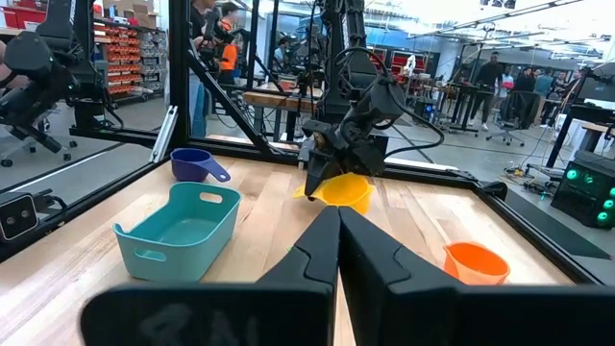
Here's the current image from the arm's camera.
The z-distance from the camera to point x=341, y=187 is 0.535 meters.
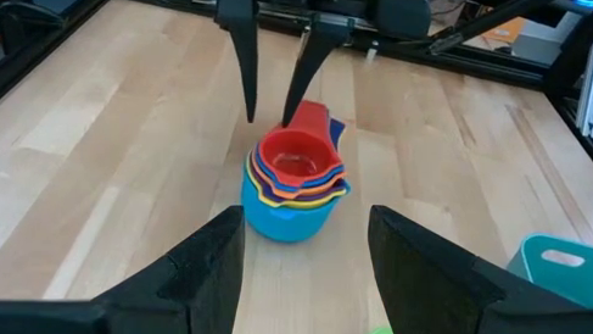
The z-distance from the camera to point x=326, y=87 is 0.539 meters.
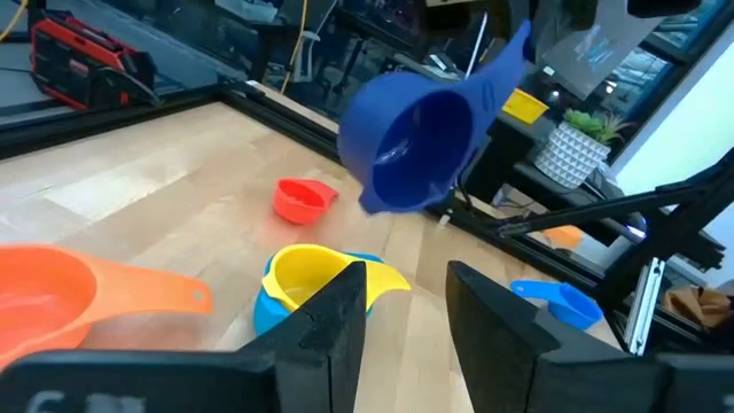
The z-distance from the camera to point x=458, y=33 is 0.307 meters.
